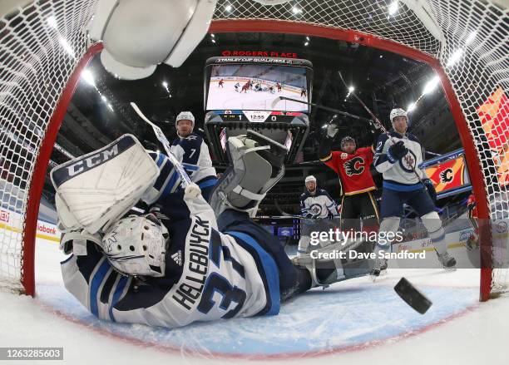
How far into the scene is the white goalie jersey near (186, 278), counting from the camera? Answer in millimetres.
1801 millimetres
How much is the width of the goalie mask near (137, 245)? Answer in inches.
9.4 inches
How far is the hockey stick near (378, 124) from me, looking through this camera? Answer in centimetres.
417.9 centimetres
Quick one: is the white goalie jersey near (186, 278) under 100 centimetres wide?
yes
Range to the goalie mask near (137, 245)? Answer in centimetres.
167.8 centimetres
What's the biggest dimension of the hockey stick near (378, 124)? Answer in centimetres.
139.9 centimetres
